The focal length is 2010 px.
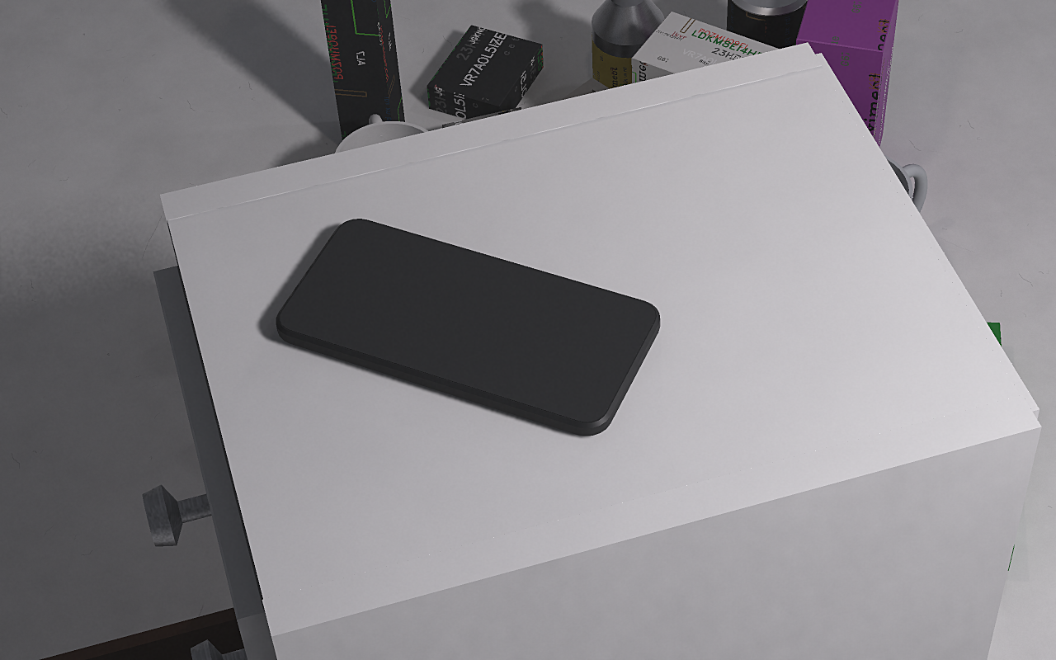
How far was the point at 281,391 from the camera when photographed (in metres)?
0.84

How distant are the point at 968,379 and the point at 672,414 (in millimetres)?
123

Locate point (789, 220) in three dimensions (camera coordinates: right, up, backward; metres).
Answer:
(0.116, 0.049, -0.897)

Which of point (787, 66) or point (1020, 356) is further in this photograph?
point (1020, 356)

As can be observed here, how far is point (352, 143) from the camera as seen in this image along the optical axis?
159.2 cm

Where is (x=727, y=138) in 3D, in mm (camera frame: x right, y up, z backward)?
(92, 89, -934)

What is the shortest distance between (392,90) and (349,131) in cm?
5.5

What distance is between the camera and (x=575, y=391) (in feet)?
2.71

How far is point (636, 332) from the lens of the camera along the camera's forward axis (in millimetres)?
846

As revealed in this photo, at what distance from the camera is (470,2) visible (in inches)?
71.67

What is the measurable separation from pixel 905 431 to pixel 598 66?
894 mm

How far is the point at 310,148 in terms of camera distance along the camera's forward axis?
1703 mm

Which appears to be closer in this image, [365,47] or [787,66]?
[787,66]

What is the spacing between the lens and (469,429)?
2.710ft

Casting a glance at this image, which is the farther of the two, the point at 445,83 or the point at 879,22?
the point at 445,83

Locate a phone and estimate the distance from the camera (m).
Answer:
[471,325], 0.853 m

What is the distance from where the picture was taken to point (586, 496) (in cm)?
80.1

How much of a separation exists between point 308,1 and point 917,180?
605 mm
